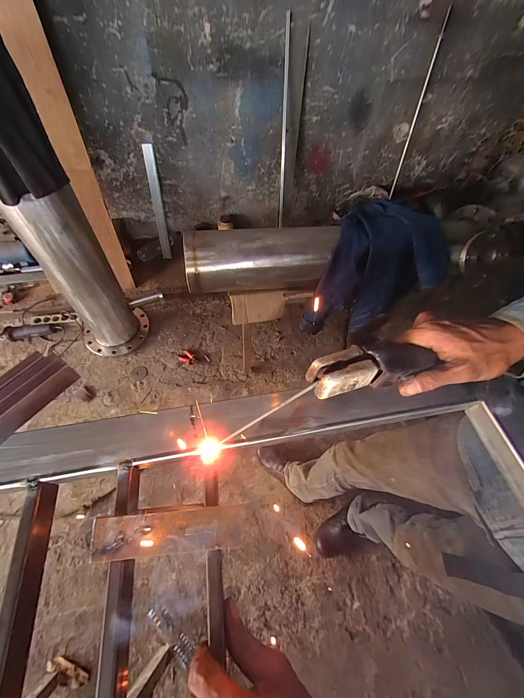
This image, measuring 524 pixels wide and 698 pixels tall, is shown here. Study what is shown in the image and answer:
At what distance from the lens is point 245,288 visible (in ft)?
3.480

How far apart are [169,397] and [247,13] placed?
1.640 metres

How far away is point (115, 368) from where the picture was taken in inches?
55.24

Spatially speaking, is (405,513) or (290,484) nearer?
(405,513)

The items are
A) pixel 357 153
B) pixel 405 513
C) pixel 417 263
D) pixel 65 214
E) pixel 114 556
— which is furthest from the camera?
pixel 357 153

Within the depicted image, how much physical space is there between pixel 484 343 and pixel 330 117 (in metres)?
1.756

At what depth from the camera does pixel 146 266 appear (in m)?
1.877

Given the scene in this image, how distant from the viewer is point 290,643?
937 mm

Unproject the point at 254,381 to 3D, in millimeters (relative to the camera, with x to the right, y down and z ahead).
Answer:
(-43, 164, 1433)

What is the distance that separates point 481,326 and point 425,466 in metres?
0.334

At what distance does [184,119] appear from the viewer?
1401mm

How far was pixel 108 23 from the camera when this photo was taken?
1073 millimetres

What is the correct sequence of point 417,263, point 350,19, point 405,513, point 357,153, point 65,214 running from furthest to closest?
point 357,153
point 350,19
point 417,263
point 65,214
point 405,513

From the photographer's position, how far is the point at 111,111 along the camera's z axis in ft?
4.282

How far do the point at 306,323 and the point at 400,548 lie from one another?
29.88 inches

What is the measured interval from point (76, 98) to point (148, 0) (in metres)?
0.512

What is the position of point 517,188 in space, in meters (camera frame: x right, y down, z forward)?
(1.638, -1.037, 1.857)

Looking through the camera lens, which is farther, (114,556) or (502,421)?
(502,421)

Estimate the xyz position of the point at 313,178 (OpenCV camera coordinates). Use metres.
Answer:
(0.332, -1.112, 1.824)

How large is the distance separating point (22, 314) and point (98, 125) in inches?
42.72

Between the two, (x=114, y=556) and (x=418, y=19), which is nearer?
(x=114, y=556)

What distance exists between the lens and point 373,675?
0.919 m

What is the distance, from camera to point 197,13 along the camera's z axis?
108.1 centimetres
